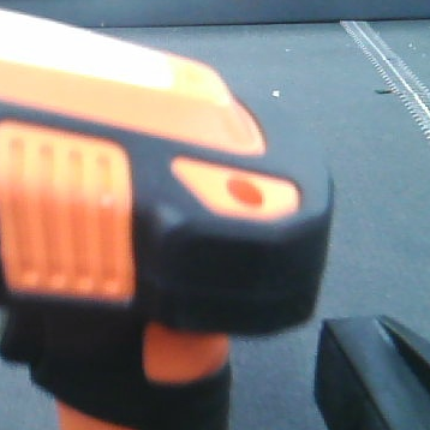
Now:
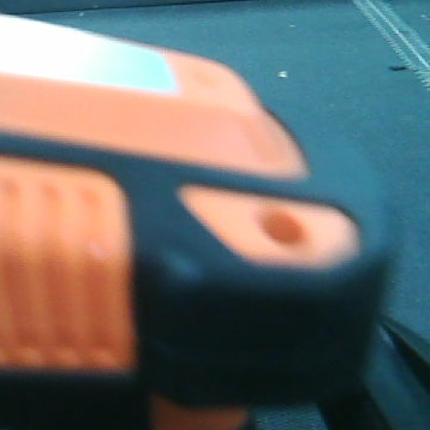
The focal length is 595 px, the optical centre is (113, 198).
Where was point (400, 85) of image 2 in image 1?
[384, 107]
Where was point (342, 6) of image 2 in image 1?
[335, 33]
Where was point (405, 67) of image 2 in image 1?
[390, 91]
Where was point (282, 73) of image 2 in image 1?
[276, 93]
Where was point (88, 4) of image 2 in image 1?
[95, 22]
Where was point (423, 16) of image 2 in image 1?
[410, 45]
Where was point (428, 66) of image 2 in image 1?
[411, 91]
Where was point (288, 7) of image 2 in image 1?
[284, 33]
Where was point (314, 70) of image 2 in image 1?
[305, 91]
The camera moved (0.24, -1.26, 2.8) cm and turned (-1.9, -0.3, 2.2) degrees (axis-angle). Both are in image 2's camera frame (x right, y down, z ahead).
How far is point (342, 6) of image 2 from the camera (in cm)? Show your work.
In image 1: (335, 33)
Lens distortion: small
With the camera's turn undone = (335, 33) rotated by (1.9, 0.3, -2.2) degrees = (334, 3)
Parallax in x = 334 - 342 = -8 px, too small to triangulate
Depth ≈ 61.7 cm
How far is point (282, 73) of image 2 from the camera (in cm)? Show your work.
In image 1: (276, 93)
Lens distortion: small
With the camera's turn undone = (276, 93) rotated by (1.9, 0.3, -2.2) degrees = (276, 66)
Parallax in y = 66 - 73 = -7 px, too small to triangulate
Depth ≈ 49.2 cm
